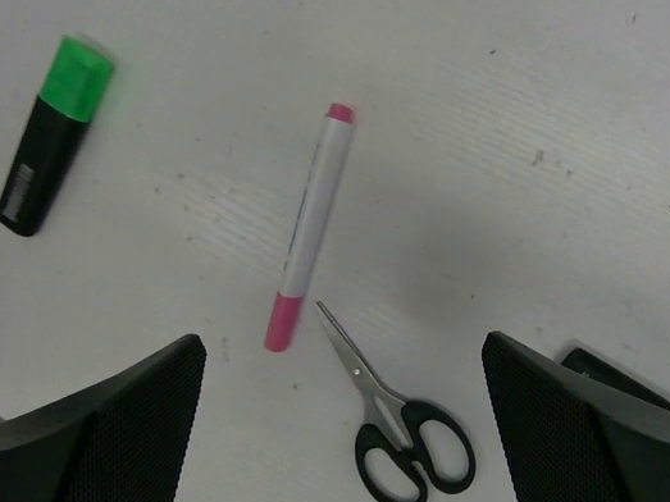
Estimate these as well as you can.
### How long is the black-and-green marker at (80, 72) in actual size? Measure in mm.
105 millimeters

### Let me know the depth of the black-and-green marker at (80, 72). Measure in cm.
23.9 centimeters

